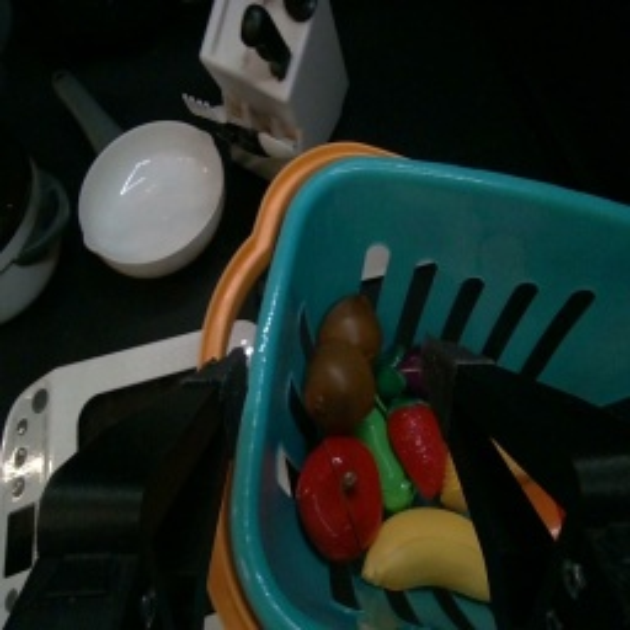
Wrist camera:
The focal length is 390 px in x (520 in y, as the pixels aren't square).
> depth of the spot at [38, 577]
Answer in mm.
68 millimeters
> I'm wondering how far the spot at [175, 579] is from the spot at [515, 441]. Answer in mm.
88 millimeters
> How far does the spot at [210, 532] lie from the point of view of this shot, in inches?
4.2 inches
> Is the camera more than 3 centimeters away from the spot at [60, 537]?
yes
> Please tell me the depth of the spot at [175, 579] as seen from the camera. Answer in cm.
9.9 centimeters
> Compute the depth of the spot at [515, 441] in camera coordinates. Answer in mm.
89 millimeters
